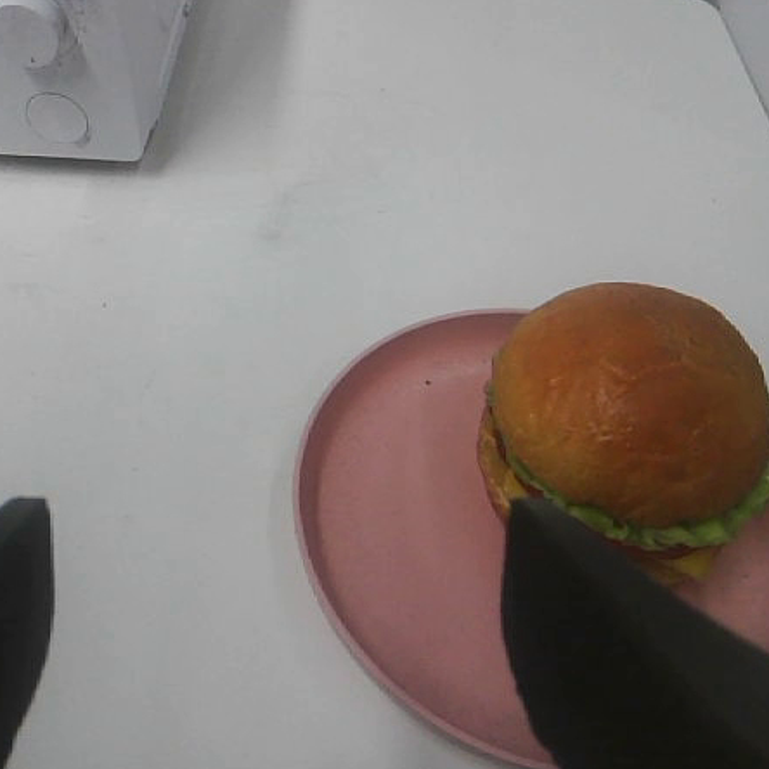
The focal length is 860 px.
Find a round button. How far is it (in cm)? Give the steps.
Location: (56, 115)
Opposite edges: (28, 118), (87, 118)
Size in pixels = 87 − 28 = 59 px
True size ≈ 3.5 cm
Depth = focal length × true size / size in pixels = 860 × 3.5 / 59 = 51.0 cm
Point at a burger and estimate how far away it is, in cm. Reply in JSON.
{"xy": [633, 416], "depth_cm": 27.8}
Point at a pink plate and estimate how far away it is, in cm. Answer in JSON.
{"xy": [402, 534], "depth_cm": 37.2}
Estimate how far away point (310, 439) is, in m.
0.384
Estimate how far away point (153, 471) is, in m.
0.400
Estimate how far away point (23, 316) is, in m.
0.463
